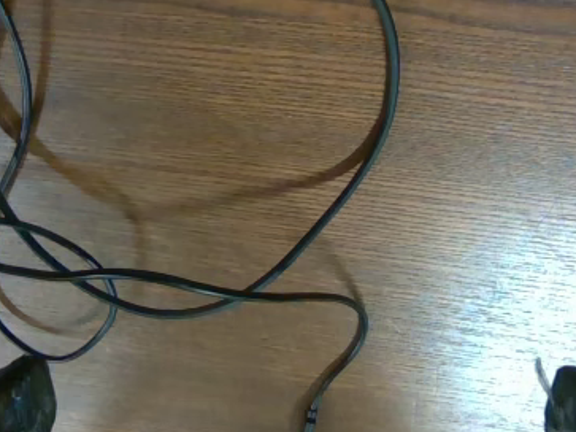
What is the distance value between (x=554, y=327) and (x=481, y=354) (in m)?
0.04

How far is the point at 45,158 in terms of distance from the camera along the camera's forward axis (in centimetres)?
23.7

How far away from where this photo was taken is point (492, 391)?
0.838 feet

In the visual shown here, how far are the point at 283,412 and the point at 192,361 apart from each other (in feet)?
0.18

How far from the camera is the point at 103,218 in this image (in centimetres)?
24.5

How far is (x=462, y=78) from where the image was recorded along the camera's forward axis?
0.20 m

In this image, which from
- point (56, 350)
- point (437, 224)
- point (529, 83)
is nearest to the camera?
point (529, 83)

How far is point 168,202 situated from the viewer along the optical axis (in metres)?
0.24

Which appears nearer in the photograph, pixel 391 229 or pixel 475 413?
pixel 391 229

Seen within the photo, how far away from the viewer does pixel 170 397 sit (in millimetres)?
286

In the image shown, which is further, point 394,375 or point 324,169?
point 394,375

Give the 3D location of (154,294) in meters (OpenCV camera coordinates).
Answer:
(-0.066, 0.039, 0.259)

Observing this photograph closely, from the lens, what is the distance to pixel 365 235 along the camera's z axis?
230 millimetres

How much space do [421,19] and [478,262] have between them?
0.11 meters

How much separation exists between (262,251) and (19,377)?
15.7 centimetres

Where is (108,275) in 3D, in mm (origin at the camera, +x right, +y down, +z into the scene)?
(-87, 29, 255)

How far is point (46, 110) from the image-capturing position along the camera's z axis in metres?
0.23

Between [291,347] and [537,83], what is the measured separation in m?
0.16

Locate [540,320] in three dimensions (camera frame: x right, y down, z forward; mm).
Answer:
(117, 48, 235)

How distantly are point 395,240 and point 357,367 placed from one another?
0.07m

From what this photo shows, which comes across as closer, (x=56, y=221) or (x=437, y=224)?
(x=437, y=224)

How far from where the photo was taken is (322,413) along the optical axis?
276 mm

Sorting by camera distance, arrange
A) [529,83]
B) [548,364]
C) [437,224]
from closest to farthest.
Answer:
[529,83]
[437,224]
[548,364]
